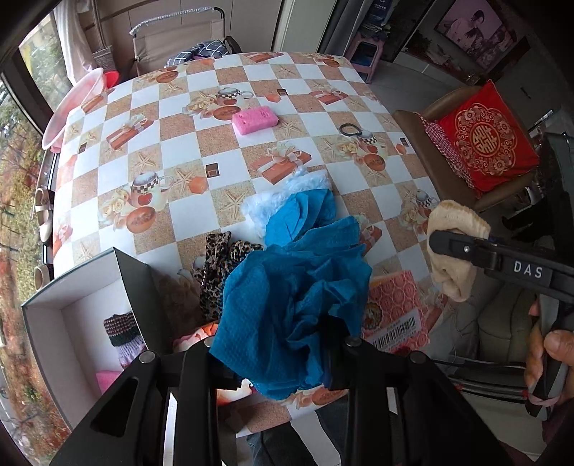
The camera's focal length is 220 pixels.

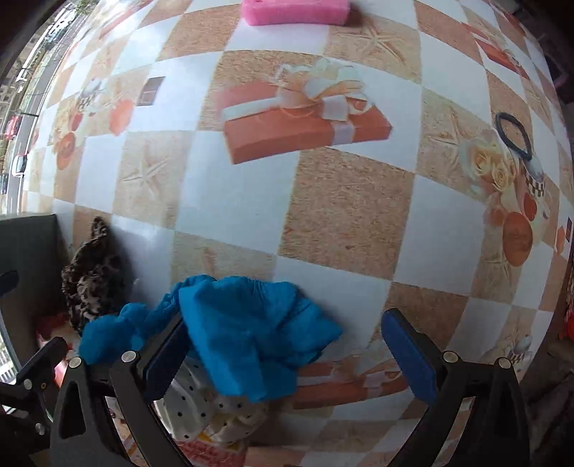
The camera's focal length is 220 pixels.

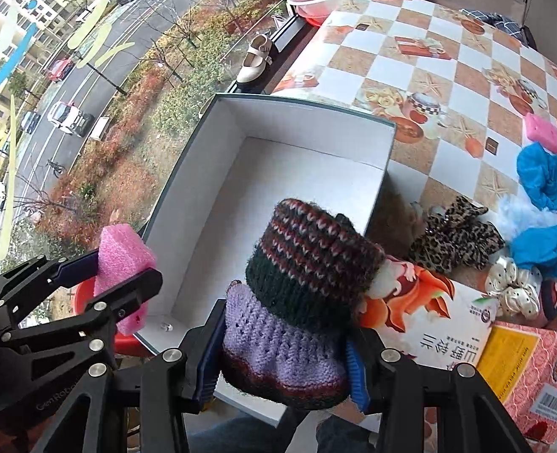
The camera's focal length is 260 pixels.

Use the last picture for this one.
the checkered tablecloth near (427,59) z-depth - 0.31 m
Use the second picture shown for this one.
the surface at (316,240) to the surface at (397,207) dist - 0.05 m
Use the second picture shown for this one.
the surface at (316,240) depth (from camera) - 0.12 m
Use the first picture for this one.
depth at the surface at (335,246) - 0.11 m
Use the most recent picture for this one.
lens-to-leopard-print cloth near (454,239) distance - 0.24 m
